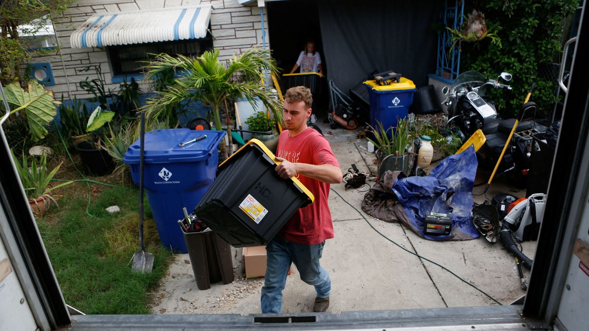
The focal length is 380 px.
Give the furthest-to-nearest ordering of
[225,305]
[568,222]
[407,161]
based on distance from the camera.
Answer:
[407,161] > [225,305] > [568,222]

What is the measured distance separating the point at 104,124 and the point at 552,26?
313 inches

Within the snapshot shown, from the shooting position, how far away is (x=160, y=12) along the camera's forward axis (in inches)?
285

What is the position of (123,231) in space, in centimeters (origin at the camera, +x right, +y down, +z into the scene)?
(-199, 77, 438)

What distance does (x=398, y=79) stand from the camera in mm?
6891

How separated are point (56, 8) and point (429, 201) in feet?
22.9

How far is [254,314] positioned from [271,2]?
960 cm

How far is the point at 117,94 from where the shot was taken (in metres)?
7.66

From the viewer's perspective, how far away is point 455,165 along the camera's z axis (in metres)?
4.77

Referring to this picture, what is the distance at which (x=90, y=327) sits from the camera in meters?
1.95

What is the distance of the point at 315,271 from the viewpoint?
2.75m

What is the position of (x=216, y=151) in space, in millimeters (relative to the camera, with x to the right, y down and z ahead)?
(-816, -147, 3945)

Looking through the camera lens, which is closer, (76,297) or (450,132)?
(76,297)

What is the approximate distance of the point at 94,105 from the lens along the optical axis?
757 centimetres

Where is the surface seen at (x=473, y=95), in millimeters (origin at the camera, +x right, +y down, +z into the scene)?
(2713, -1058, 5723)

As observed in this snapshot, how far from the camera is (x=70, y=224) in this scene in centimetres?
457

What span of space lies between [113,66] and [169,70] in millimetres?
1583

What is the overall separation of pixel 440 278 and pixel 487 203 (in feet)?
4.74

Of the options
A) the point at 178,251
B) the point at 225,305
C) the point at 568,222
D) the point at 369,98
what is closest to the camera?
the point at 568,222

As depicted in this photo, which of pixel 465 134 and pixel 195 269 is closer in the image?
pixel 195 269

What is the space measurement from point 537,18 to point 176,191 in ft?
21.4

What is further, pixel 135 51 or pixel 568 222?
pixel 135 51

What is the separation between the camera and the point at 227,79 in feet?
15.7
